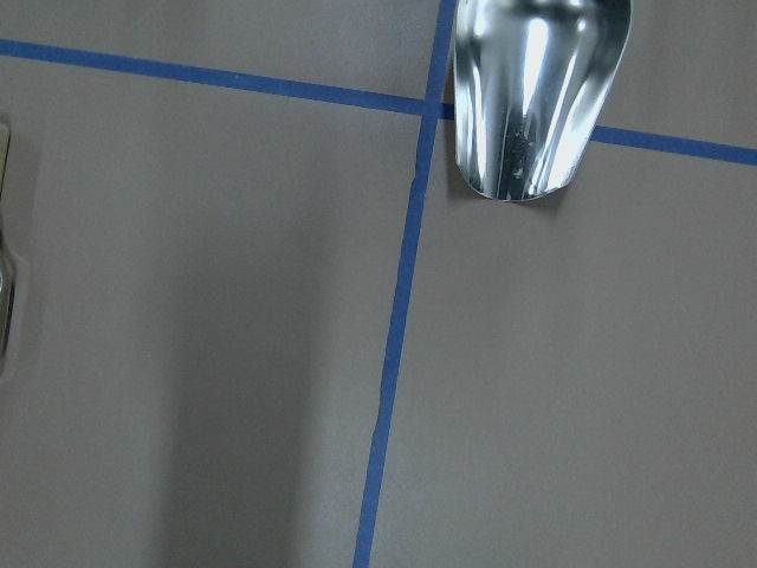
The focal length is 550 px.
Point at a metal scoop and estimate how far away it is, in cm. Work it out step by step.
Pixel: (505, 52)
Endpoints: (455, 100), (603, 100)
Size in the image = 603 - 455 = 148 px
Real size: about 8.2 cm
Depth = focal length * real size / size in the image = 550 * 8.2 / 148 = 30.5 cm
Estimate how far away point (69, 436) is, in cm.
34.3
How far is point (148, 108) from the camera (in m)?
0.341
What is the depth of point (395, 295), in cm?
34.0
